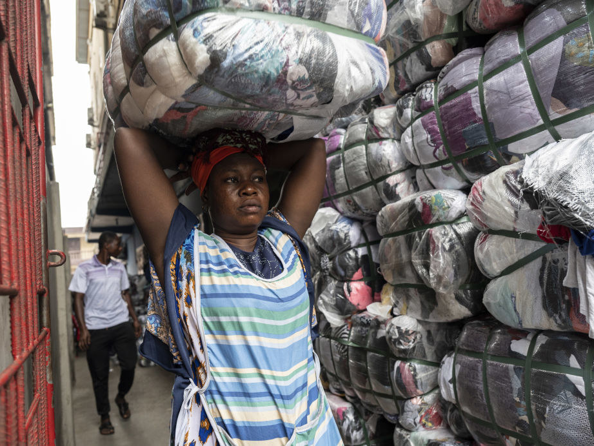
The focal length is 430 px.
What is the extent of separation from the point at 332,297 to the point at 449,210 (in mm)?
971

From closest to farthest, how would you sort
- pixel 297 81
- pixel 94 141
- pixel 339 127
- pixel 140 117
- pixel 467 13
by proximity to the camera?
pixel 297 81
pixel 140 117
pixel 467 13
pixel 339 127
pixel 94 141

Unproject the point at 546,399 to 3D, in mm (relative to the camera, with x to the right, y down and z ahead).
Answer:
(694, 491, 1189)

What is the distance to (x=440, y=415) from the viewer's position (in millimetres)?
1805

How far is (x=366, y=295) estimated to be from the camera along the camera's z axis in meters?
2.27

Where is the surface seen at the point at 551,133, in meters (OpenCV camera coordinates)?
(0.74, -0.26, 1.25)

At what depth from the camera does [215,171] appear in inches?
45.7

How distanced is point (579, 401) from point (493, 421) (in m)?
0.32

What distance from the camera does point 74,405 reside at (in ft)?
14.5

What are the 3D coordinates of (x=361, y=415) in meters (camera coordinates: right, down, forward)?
(0.34, 1.01, 2.27)

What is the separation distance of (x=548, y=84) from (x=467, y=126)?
0.97 feet

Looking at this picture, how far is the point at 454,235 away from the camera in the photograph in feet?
5.07

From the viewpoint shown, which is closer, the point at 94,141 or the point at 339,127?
the point at 339,127

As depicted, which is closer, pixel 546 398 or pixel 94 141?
pixel 546 398

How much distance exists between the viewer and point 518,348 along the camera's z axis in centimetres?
132

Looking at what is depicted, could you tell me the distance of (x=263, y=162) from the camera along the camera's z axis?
1262 mm

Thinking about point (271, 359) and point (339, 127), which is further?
point (339, 127)

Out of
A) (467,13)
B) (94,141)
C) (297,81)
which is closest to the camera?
(297,81)

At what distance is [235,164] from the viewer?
114 cm

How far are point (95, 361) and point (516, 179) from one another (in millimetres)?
3499

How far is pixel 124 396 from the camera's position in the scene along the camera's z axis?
12.8 feet

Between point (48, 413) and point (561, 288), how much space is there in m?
1.38

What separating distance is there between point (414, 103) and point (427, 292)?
2.53 feet
